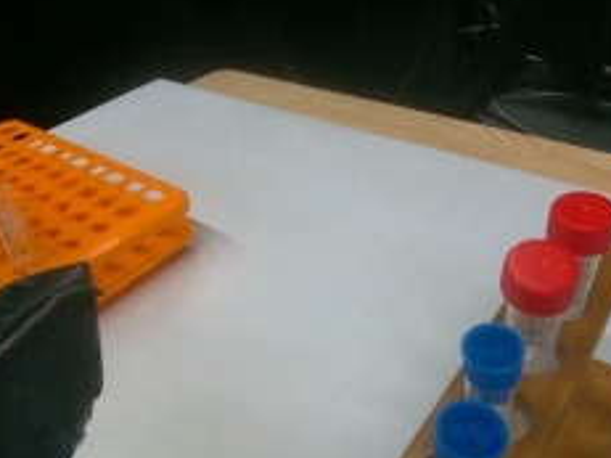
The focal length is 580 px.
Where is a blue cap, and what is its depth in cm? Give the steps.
Position in the image: (474, 435)
Endpoints: (435, 446), (506, 446)
Apparent size = 506 - 435 = 71 px
True size: about 1.6 cm
Distance = focal length * true size / apparent size = 580 * 1.6 / 71 = 13.1 cm
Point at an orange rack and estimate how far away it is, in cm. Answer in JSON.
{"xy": [88, 210], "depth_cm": 37.6}
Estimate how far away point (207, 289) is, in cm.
37.2
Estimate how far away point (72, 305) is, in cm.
7.9
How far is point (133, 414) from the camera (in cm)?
29.8
